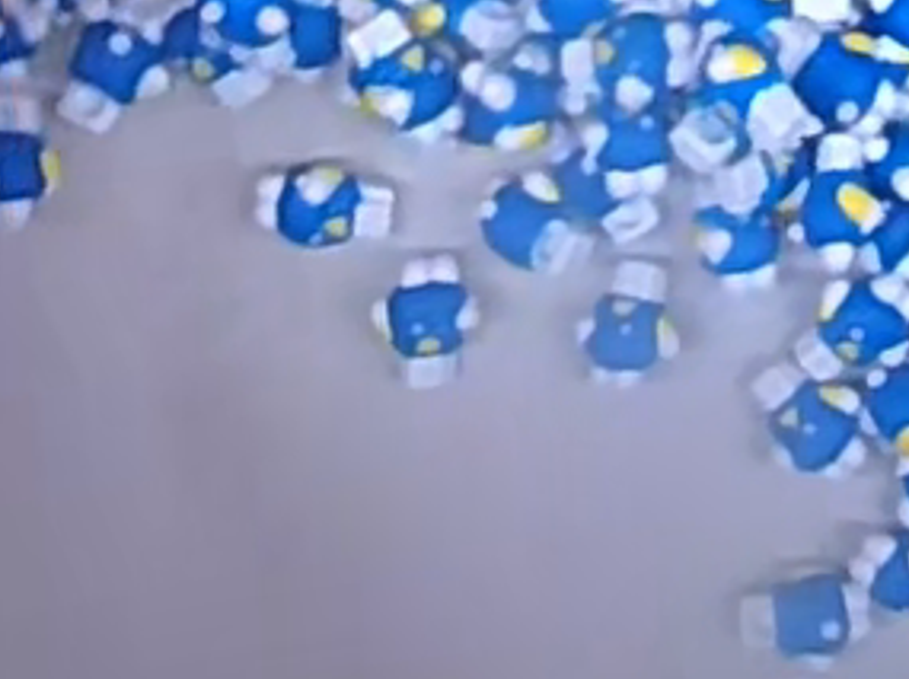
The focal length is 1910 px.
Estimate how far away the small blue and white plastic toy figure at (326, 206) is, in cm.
31.7
